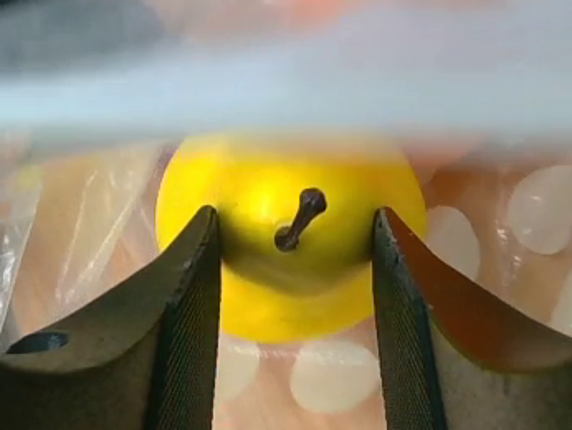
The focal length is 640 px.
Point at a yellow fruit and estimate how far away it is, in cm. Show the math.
Pixel: (318, 296)
Opposite edges: (287, 340), (293, 142)
Span in the image = sqrt((293 - 287)^2 + (340 - 142)^2) = 198 px
True span ≈ 4.9 cm
Depth = focal length * true span / span in the image = 640 * 4.9 / 198 = 15.8 cm
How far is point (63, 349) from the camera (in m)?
0.075
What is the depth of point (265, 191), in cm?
14.6
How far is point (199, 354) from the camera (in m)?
0.109
